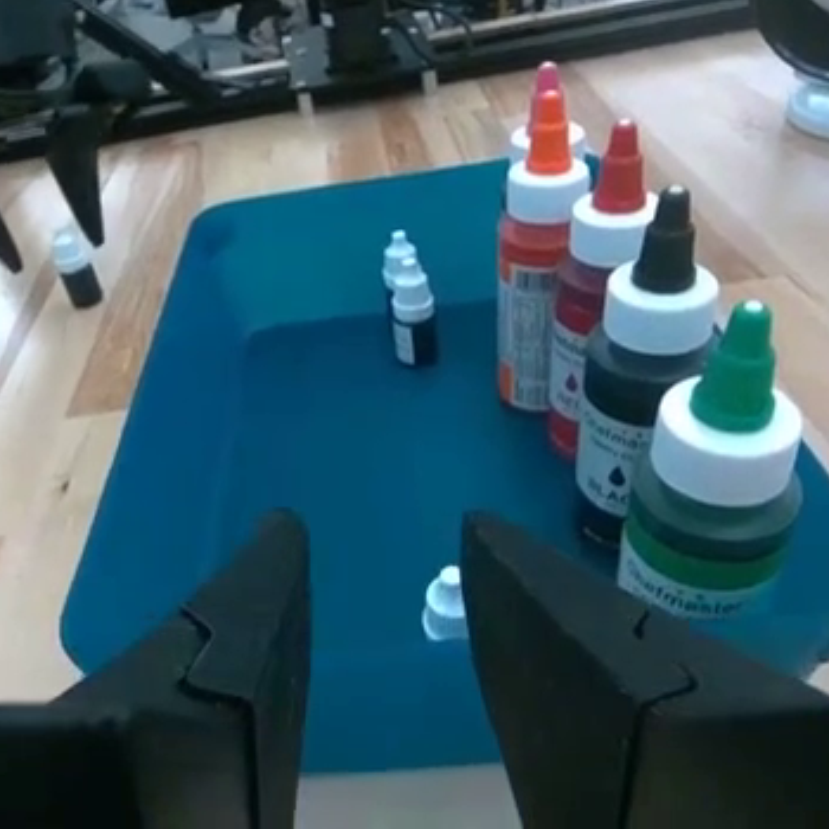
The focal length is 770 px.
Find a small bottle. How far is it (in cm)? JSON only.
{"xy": [69, 249], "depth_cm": 43.8}
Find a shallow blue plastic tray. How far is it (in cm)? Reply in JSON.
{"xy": [280, 415], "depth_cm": 34.4}
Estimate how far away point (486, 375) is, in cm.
34.0
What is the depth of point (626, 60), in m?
0.64
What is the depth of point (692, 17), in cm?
64.6
